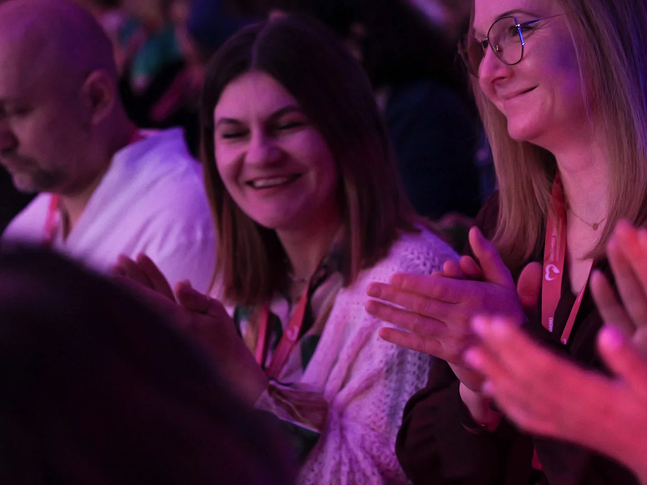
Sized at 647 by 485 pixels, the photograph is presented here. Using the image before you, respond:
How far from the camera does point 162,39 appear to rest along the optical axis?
552 cm

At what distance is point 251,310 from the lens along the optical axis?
214 cm

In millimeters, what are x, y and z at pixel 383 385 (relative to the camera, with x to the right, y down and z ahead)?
(109, 262, 1813)

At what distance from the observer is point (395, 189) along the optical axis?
6.66ft

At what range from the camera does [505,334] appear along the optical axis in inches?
31.8

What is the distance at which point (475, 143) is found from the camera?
3.10 metres

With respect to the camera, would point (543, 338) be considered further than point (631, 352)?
Yes

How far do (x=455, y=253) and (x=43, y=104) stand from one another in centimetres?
131

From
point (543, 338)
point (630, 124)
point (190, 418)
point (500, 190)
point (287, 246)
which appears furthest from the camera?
point (287, 246)

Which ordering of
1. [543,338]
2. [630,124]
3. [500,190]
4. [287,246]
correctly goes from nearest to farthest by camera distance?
1. [543,338]
2. [630,124]
3. [500,190]
4. [287,246]

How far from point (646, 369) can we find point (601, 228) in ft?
2.37

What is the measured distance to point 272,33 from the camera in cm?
207

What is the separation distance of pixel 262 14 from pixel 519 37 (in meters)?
2.52

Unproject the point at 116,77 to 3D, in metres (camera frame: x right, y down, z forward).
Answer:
(-0.59, -0.48, 2.90)

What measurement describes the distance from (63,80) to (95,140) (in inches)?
7.2

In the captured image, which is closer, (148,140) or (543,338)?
(543,338)

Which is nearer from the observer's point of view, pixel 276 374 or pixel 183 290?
pixel 183 290

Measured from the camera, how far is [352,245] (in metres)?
1.96

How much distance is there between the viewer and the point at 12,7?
280 cm

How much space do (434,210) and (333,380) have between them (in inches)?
43.8

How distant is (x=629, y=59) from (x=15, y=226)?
213 centimetres

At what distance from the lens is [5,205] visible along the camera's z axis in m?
3.61

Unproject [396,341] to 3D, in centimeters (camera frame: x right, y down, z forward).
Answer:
(10, 13, 133)
